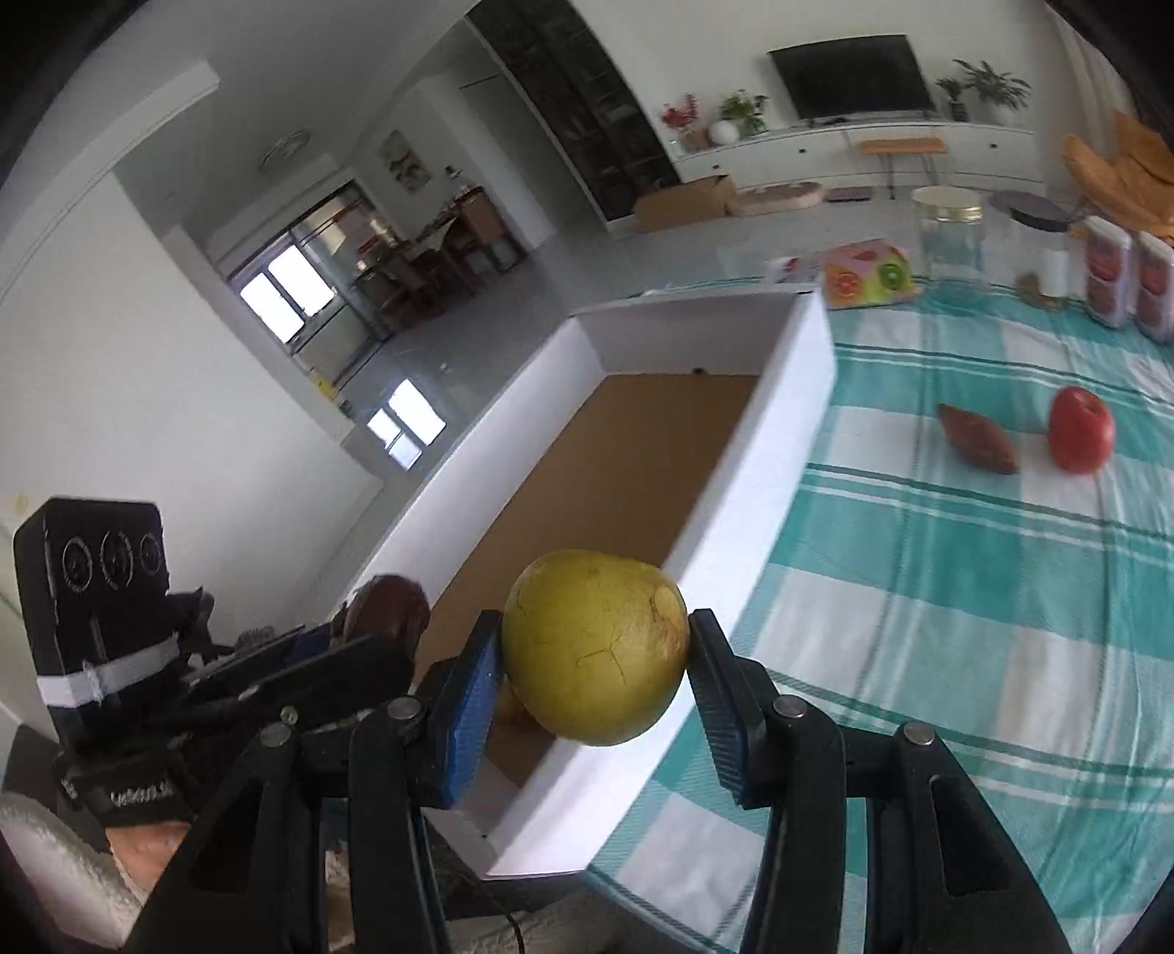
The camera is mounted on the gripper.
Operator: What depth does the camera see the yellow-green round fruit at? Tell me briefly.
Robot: Approximately 9.3 cm.
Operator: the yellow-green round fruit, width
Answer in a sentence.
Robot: I'd estimate 4.5 cm.
